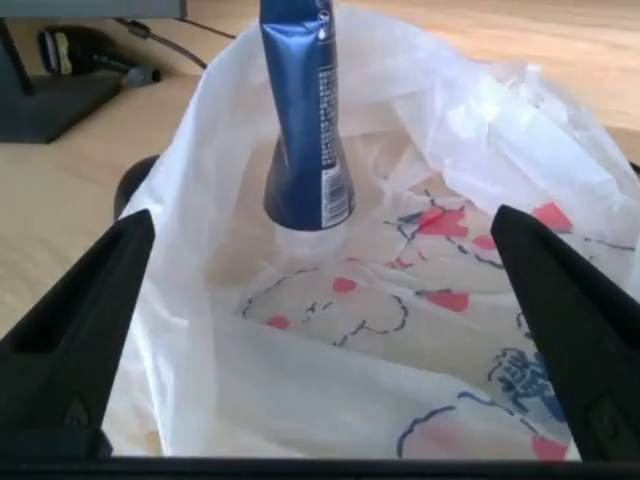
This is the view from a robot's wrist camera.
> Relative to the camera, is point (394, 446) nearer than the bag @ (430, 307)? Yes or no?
Yes
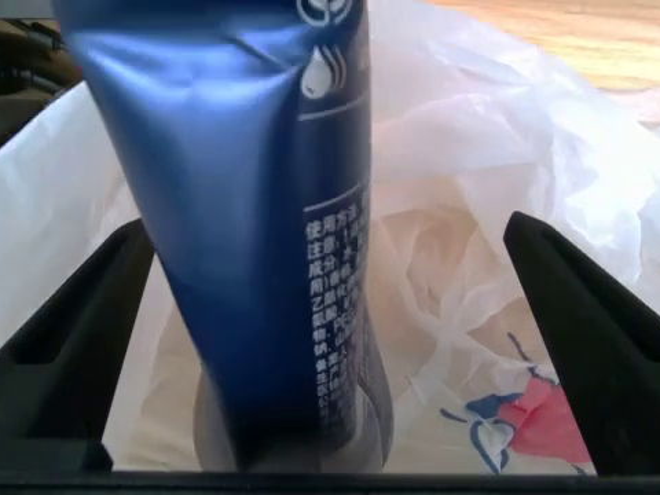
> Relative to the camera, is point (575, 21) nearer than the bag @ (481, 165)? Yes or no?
No
